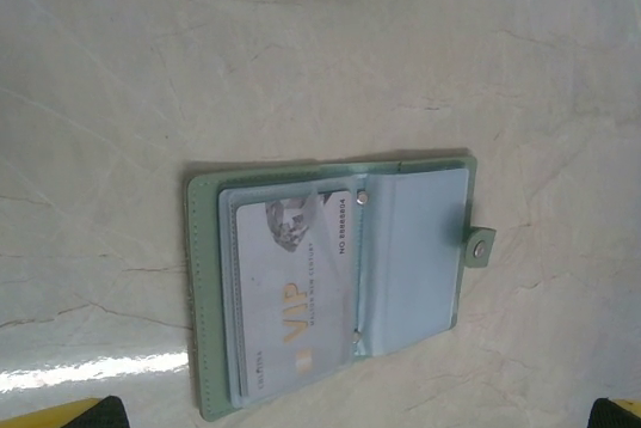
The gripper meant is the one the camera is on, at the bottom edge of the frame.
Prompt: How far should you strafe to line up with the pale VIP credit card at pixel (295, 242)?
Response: left by 2.4 centimeters

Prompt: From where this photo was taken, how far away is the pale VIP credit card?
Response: 19.3 centimeters

